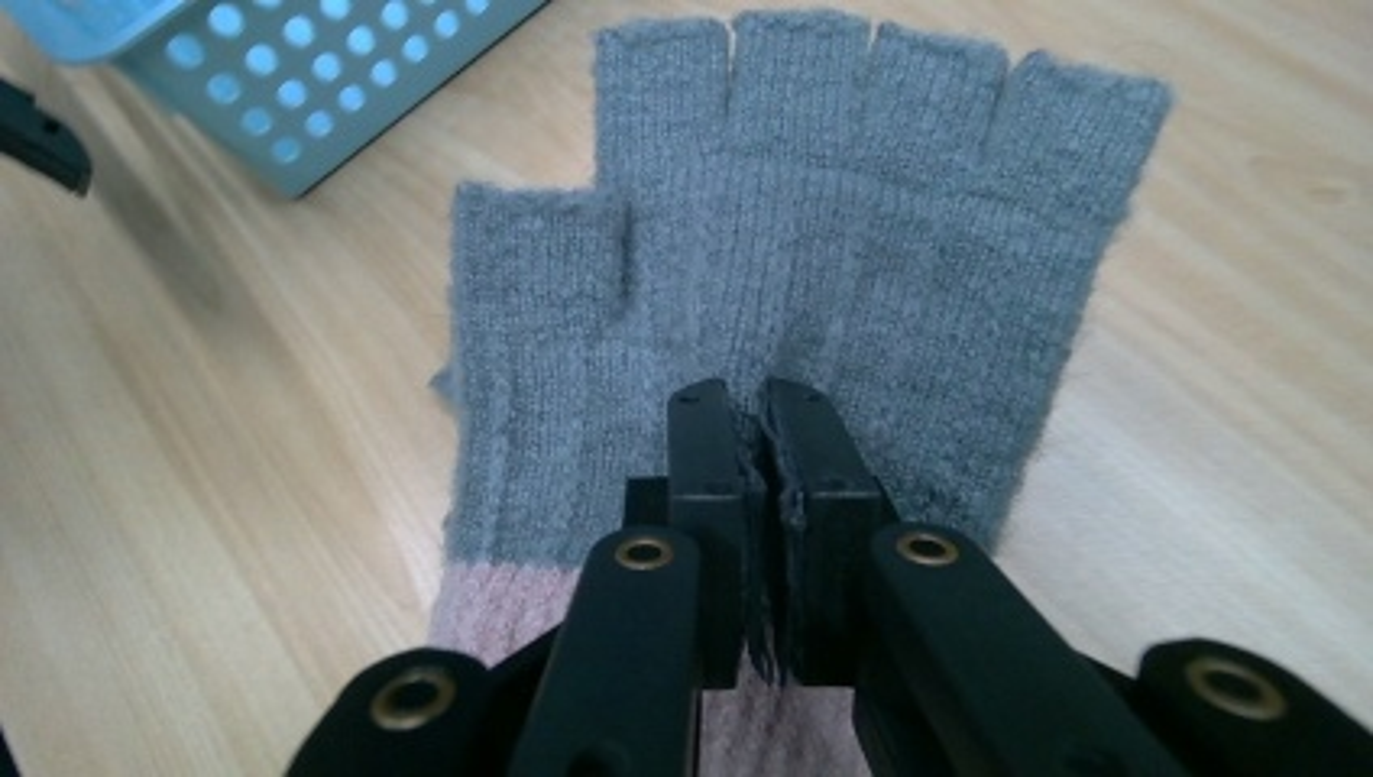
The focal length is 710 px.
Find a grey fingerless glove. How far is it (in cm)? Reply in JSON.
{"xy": [843, 244], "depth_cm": 12.6}
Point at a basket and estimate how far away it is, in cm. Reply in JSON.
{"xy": [309, 66], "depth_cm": 23.7}
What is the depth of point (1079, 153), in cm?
11.3
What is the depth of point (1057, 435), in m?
0.208
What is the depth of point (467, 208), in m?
0.129
